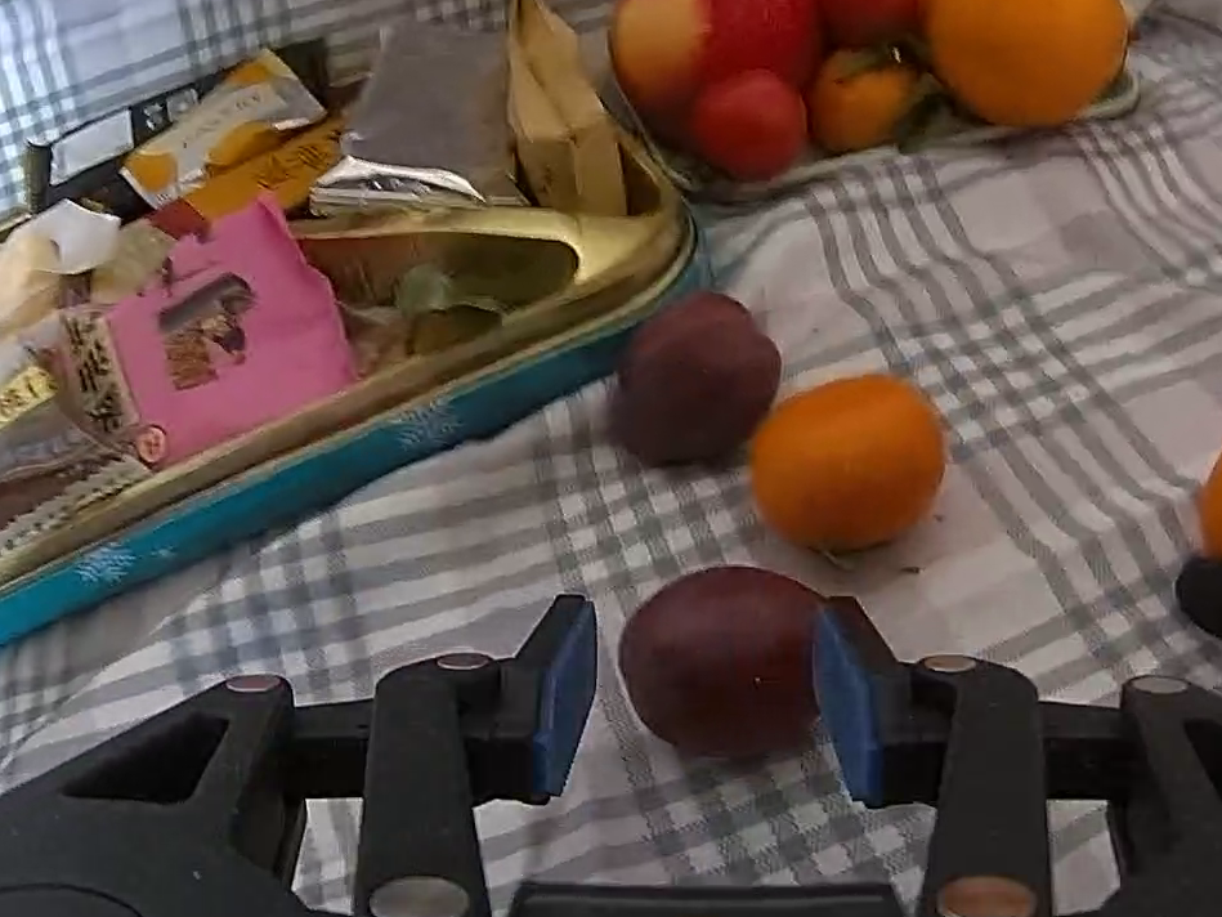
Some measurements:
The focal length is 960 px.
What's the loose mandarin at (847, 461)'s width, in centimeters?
It's about 4.3 cm across.

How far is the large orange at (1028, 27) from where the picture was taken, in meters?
0.273 m, roughly.

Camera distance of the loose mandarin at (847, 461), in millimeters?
197 mm.

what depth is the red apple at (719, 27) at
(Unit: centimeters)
Close to 28.3 cm.

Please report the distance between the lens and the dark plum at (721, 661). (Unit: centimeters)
16.8 cm.

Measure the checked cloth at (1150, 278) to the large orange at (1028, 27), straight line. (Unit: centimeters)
Somewhere around 8.7 cm.

